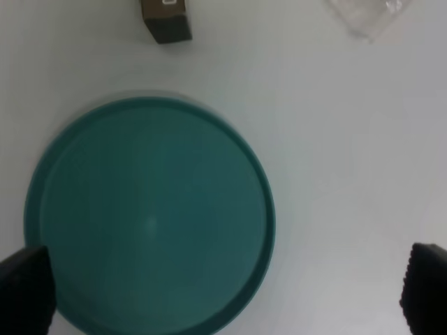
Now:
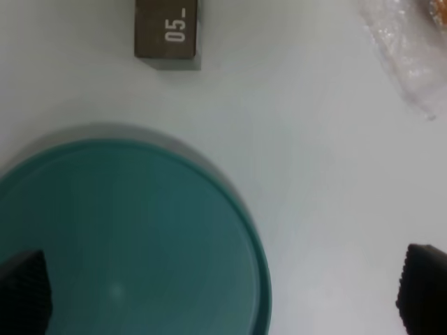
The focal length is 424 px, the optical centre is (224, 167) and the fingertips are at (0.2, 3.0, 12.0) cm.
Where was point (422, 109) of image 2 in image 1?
[363, 36]
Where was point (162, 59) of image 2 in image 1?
[162, 18]
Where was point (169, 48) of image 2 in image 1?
[166, 9]
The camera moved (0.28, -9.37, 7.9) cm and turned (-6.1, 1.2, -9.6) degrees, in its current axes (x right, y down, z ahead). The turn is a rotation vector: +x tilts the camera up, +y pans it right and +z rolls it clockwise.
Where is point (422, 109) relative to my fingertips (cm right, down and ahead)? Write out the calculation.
In image 1: (363, 36)
Lens distortion: small
Corrected for the turn = (363, 36) rotated by (6.1, -1.2, 9.6) degrees = (382, 12)
Parallax in y = 12 - 109 = -97 px
Pixels from centre = 12 - 167 = -155 px
Depth = (focal length * move down - pixels from centre * move ahead) / parallax = (424 * (-9.37) - (-155) * 7.9) / (-97) = (-3972.88 - (-1224.5)) / (-97) = -2748.38 / (-97) = 28.3 cm
Right of the camera ~ 13.1 cm
Down from the camera ~ -3.8 cm
From the fingertips = (right, down, depth) - fingertips = (13.1, -3.8, 28.3) - (0.2, 3.0, 12.0) = (12.9, -6.8, 16.3) cm
Between the fingers? no
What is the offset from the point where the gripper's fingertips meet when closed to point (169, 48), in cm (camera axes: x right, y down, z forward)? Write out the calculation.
In image 1: (166, 9)
Lens distortion: small
Corrected for the turn = (166, 9) rotated by (6.1, -1.2, 9.6) degrees = (186, -54)
Parallax in y = -54 - 48 = -102 px
Pixels from centre = -54 - 167 = -221 px
Depth = (focal length * move down - pixels from centre * move ahead) / parallax = (424 * (-9.37) - (-221) * 7.9) / (-102) = (-3972.88 - (-1745.9)) / (-102) = -2226.98 / (-102) = 21.8 cm
Right of the camera = (x - centre x) * depth / focal length = (169 - 224) * 21.8 / 424 = -2.8 cm
Down from the camera = (y - centre y) * depth / focal length = (48 - 167) * 21.8 / 424 = -6.1 cm
From the fingertips = (right, down, depth) - fingertips = (-2.8, -6.1, 21.8) - (0.2, 3.0, 12.0) = (-3.0, -9.1, 9.8) cm
Between the fingers? no
